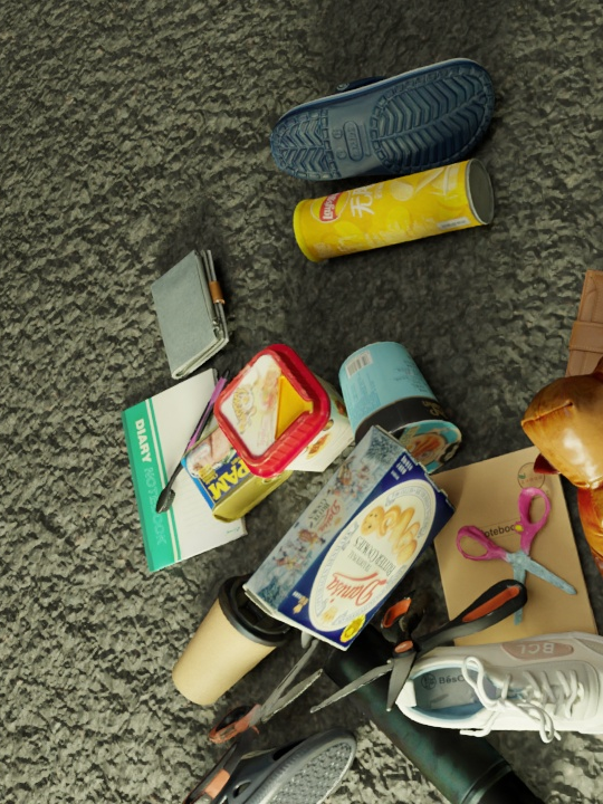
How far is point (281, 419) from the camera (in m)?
1.030
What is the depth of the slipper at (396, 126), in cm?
112.8
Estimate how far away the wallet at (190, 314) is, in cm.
124.3
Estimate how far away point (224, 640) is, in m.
1.054
